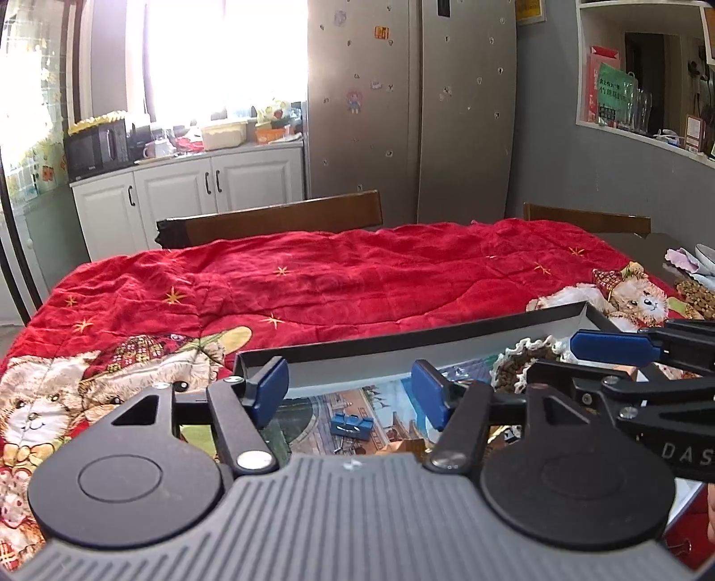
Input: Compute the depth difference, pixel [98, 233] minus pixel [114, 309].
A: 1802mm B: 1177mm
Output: B: 1177mm
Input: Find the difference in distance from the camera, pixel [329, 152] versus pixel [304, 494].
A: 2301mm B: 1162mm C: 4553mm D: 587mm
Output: B: 1162mm
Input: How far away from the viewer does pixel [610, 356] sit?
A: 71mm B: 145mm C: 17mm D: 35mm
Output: B: 145mm
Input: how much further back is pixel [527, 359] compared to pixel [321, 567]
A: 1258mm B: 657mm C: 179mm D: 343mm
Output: C: 179mm
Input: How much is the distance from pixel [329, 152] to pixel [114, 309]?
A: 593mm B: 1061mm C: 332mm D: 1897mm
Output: B: 1061mm
